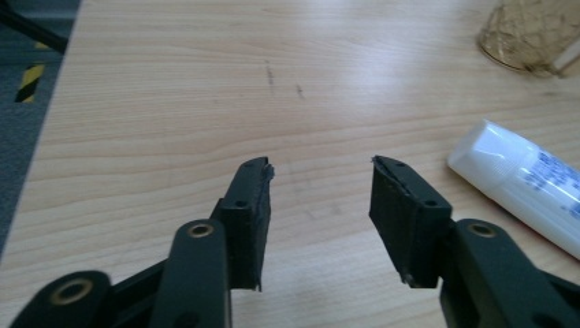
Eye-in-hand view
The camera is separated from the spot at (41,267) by 5 inches.
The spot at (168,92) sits 8 inches from the camera.
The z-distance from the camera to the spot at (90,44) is 9 inches.
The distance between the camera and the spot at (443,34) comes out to 12 inches.
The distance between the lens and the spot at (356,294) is 6 inches.
